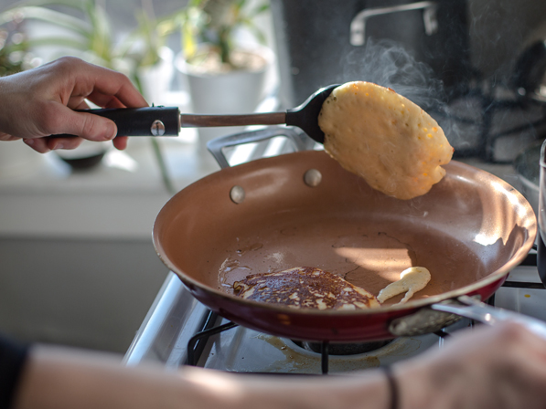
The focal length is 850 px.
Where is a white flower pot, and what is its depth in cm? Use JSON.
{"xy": [225, 92], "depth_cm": 115.3}
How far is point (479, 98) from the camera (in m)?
0.93
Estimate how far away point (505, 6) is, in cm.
87.3
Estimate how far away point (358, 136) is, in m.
0.69
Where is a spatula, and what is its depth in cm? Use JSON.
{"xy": [178, 120], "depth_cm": 69.2}
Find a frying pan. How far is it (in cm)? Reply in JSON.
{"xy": [339, 239], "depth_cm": 73.6}
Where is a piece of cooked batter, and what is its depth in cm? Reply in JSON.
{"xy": [305, 289], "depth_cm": 63.5}
